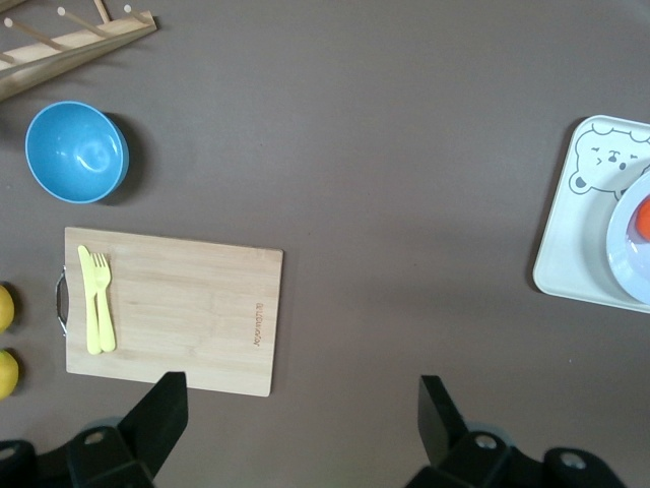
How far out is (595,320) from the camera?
0.609 meters

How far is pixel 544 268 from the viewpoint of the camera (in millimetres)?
592

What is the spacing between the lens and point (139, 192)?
587 millimetres

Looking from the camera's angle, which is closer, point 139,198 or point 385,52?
point 385,52

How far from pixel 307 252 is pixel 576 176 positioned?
412 millimetres

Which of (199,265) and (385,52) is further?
(199,265)

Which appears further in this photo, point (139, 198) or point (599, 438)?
point (599, 438)

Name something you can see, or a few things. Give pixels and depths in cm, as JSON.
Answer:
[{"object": "bear tray", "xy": [568, 259], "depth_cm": 59.0}]

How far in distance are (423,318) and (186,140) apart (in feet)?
1.463

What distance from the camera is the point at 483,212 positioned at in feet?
1.920

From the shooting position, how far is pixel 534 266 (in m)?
0.594

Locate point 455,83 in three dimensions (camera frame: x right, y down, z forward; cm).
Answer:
(18.1, -23.3, 55.5)

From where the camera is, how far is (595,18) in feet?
1.766

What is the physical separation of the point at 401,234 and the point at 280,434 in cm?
38.4

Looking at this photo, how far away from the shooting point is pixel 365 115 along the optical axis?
1.850ft

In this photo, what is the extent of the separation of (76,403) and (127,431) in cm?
67.1

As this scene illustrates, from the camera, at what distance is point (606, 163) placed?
1.863ft

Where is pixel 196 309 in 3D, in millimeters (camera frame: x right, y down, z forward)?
(-202, 94, 602)
